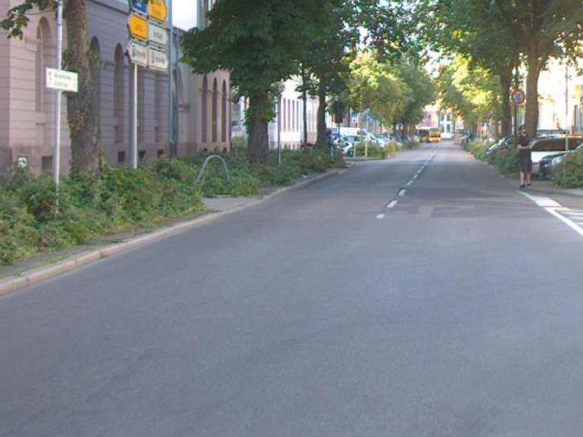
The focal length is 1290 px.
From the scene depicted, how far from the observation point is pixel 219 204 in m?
29.6

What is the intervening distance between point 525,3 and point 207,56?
43.7ft

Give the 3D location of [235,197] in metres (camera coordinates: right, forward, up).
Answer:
(-1.35, 32.33, 0.52)

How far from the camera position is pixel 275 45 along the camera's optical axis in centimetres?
3795

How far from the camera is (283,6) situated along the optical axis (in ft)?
123

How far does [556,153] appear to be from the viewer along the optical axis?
1519 inches

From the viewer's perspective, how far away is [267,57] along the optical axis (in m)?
37.5

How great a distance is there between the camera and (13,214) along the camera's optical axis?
18.2m

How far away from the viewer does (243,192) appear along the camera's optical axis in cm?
3282

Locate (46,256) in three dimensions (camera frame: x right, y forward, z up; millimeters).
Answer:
(-2979, 16554, -429)

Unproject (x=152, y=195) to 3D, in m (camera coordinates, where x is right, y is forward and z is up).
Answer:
(-2.28, 22.09, 0.38)

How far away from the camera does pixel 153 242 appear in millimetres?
19897

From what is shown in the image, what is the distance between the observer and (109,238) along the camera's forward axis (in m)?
19.5

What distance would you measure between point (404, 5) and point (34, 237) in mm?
47472
